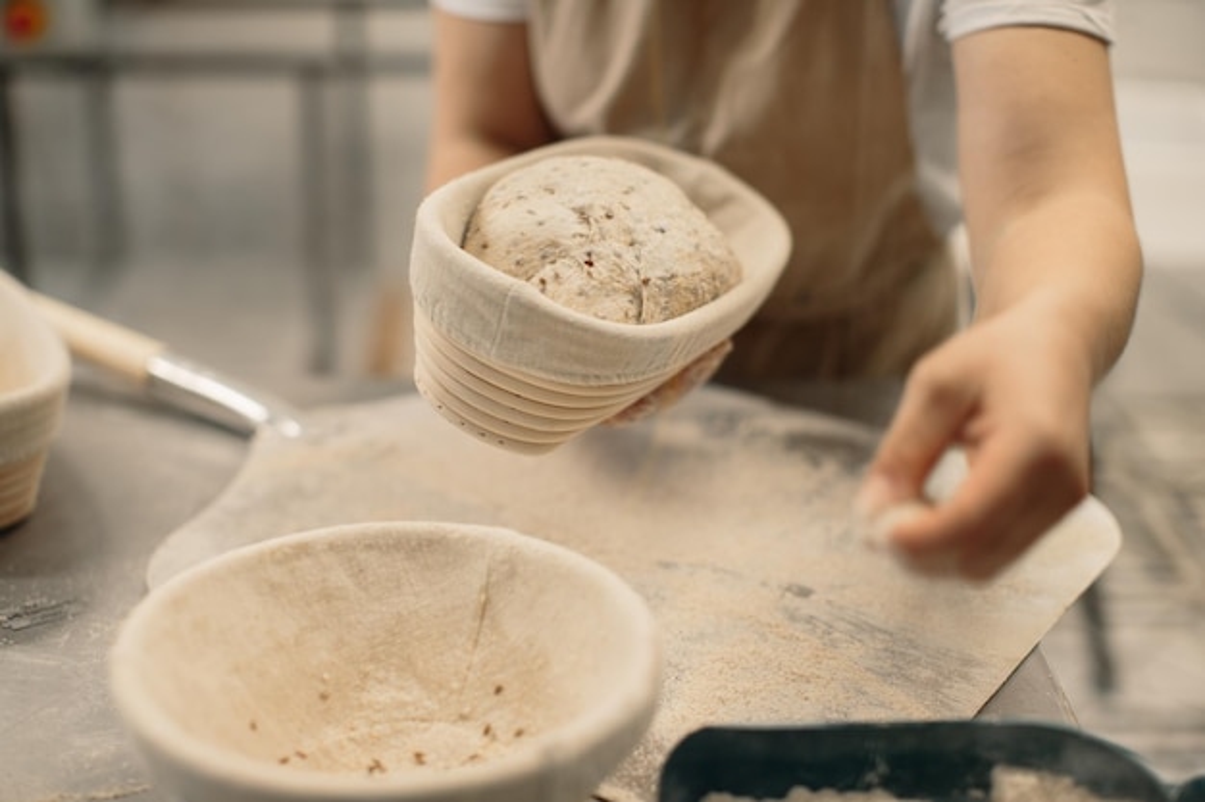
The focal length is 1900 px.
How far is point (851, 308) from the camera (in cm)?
160.4
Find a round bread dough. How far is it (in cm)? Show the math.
Pixel: (603, 239)
Edges: (478, 206), (740, 274)
Apparent span = √((740 - 478)² + (274 - 206)²) = 271 px
Actual span ≈ 16.0 cm
Depth = focal length × actual span / apparent span = 1900 × 16.0 / 271 = 112.2 cm
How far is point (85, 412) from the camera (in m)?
1.46
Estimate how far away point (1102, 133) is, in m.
1.15
